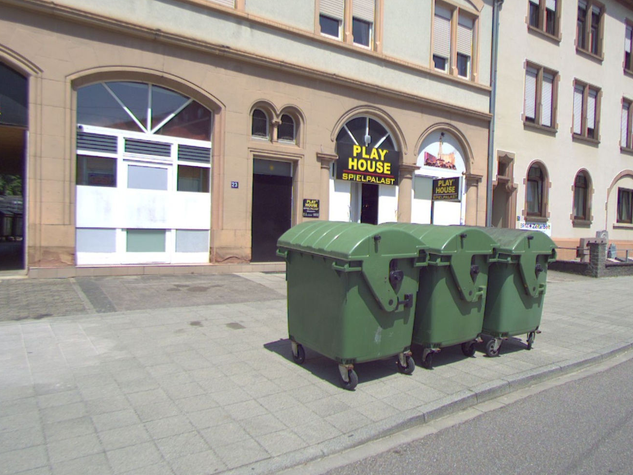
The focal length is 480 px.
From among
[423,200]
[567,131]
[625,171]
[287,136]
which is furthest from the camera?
[625,171]

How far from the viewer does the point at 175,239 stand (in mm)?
10986

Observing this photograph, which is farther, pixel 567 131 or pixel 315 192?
pixel 567 131

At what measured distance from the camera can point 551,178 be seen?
57.5 feet

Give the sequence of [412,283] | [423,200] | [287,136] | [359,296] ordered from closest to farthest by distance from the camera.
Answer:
[359,296], [412,283], [287,136], [423,200]

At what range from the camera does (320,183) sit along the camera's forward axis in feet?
40.9

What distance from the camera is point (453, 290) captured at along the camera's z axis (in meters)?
4.86

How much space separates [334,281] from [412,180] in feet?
34.0

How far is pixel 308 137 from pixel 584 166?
12.8 m

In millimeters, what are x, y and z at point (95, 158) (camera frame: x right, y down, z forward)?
(-4517, -1569, 10357)

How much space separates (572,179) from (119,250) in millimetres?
16282

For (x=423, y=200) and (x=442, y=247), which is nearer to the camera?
(x=442, y=247)

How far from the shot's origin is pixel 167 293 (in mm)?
8400

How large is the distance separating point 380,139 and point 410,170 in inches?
50.6

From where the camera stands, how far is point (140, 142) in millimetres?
10497

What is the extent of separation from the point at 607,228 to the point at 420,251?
19.0m

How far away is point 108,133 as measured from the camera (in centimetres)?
1022

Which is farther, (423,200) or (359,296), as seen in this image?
(423,200)

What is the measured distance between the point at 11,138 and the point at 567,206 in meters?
17.8

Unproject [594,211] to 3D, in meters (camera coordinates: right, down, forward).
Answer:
(11.54, -1.05, 19.10)

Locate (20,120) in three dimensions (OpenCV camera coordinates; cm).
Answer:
(-548, -210, 949)

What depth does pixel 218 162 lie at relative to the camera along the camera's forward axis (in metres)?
11.1

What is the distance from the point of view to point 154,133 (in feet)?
34.9
